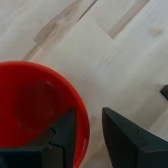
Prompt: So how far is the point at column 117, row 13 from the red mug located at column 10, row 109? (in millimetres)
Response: 161 millimetres.

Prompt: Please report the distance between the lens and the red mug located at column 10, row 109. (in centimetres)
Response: 15.1 centimetres.

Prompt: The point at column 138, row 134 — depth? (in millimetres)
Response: 68 millimetres.

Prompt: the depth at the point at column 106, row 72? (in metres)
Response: 0.198 metres.

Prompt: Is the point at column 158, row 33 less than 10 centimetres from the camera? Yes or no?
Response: No.

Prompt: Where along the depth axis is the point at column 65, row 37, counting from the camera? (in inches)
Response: 7.4 inches.

